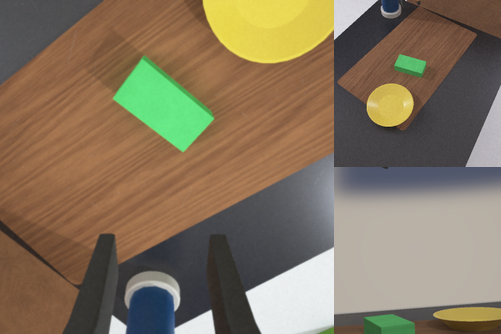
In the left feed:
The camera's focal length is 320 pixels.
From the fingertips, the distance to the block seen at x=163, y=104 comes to 10.5 inches.
